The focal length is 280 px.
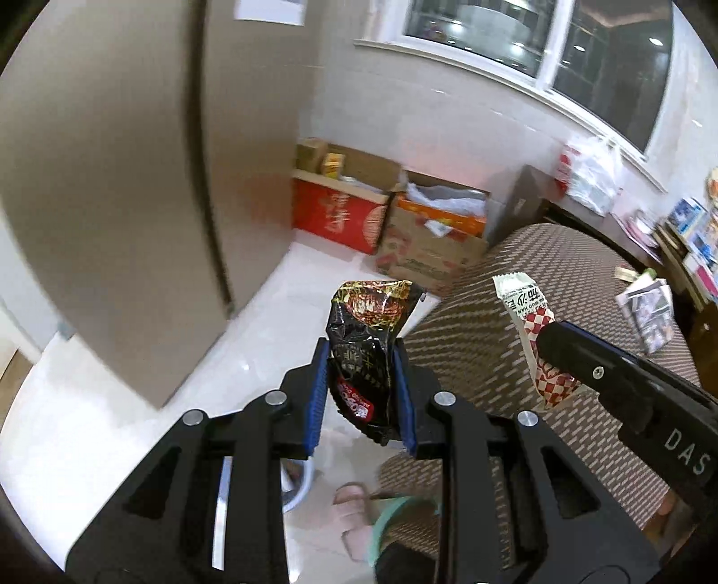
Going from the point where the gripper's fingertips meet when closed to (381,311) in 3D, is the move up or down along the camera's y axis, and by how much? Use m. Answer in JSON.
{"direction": "up", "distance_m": 0.020}

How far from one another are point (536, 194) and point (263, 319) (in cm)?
104.3

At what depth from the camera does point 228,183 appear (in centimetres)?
63.8

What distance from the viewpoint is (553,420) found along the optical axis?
0.148m

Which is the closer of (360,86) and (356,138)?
(360,86)

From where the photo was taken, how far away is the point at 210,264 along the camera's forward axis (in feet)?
2.312

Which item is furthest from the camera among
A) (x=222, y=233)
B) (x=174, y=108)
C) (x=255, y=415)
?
(x=222, y=233)

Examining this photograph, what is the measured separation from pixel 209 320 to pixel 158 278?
0.295 meters

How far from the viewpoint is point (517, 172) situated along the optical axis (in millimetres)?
993

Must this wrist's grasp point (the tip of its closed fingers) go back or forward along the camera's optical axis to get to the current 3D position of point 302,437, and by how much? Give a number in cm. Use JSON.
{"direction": "back", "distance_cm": 6.4}

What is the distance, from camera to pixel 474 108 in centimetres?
90.1

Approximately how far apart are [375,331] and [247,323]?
922mm

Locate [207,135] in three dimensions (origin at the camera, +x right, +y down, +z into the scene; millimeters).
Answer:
(-340, -317, 487)

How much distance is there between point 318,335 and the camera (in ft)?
3.155

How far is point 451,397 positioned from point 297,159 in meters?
1.230

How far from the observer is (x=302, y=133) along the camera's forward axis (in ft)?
4.054

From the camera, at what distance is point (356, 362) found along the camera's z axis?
111 mm

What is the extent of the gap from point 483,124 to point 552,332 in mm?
1133

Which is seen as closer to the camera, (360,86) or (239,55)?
(239,55)

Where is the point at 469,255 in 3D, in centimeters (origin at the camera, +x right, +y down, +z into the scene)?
(41.6, -8.7, 101.4)

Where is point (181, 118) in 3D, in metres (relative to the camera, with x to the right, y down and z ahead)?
(-0.356, -0.318, 0.396)

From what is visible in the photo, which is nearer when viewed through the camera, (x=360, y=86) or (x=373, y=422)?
(x=373, y=422)

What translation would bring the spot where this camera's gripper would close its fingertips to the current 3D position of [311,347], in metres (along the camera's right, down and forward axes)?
(-0.172, 0.201, 0.795)

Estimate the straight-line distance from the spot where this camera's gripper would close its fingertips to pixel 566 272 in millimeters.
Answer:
311

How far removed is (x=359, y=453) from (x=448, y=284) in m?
0.751

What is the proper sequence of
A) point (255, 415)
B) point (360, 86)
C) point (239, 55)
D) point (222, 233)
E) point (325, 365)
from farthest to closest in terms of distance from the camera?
1. point (360, 86)
2. point (222, 233)
3. point (239, 55)
4. point (325, 365)
5. point (255, 415)

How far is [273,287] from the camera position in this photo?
1.069 metres
